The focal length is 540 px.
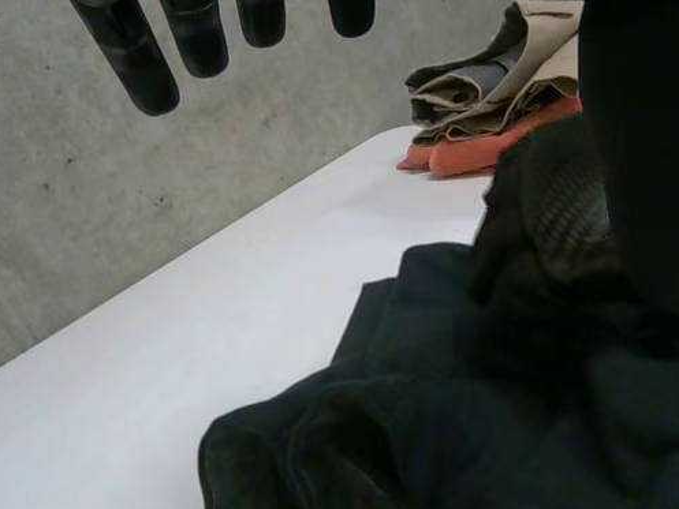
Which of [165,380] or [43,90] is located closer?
[165,380]

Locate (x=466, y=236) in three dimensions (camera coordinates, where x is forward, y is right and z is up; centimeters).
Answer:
(48.0, 11.5, 1.6)

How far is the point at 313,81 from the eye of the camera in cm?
86.0

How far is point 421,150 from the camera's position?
0.644 m

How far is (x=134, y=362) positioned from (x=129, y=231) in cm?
24.6

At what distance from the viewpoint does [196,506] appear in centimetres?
30.9

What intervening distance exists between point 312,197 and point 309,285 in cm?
27.6

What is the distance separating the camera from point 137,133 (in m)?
0.682

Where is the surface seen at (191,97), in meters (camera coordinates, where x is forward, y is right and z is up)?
(0.726, -0.199, 0.213)

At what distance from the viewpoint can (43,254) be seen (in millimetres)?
625

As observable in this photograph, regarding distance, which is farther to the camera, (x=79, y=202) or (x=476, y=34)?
(x=476, y=34)

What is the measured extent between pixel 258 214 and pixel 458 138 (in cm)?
31.0

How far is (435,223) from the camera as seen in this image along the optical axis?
52.8 centimetres

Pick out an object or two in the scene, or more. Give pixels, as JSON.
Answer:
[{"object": "cloth", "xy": [474, 449]}]

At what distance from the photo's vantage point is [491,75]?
551 mm

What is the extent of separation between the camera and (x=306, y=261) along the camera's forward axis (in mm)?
556

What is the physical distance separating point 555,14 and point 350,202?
310mm

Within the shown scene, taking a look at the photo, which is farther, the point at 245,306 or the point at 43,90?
the point at 43,90
